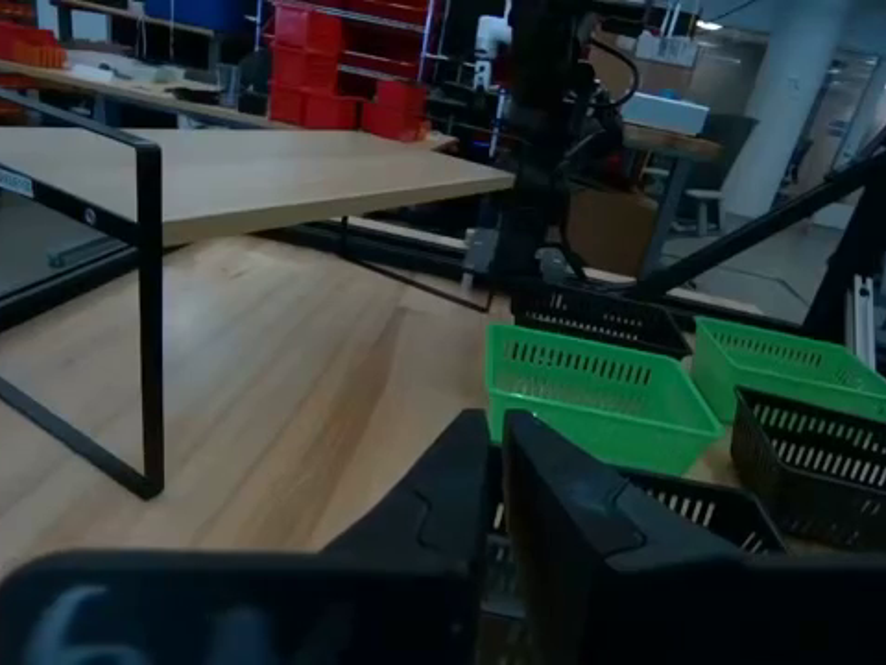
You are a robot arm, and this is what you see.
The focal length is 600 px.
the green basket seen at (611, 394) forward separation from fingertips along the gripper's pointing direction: 34 cm
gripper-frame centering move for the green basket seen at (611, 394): Right by 12 cm, then down by 15 cm
